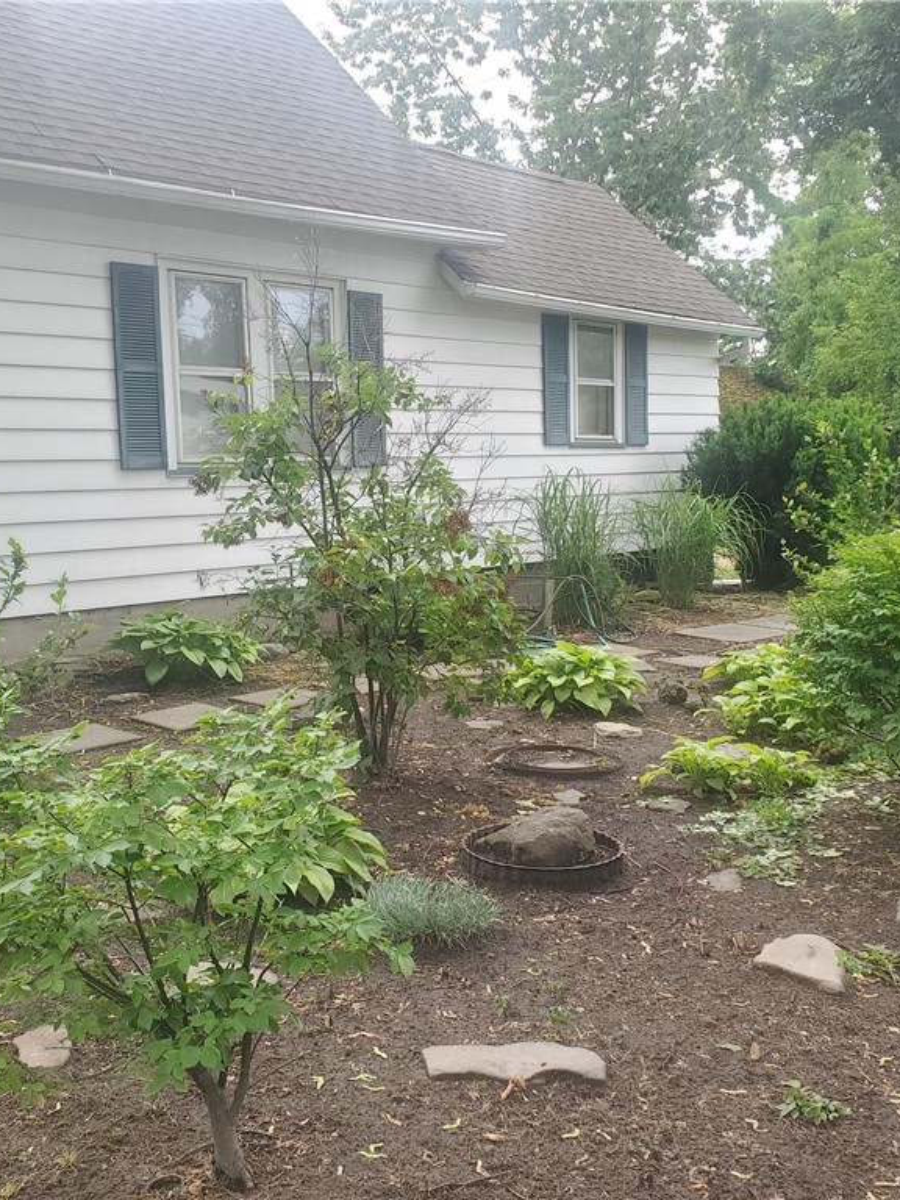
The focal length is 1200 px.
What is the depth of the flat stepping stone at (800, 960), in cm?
317.0
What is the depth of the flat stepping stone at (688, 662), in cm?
774.8
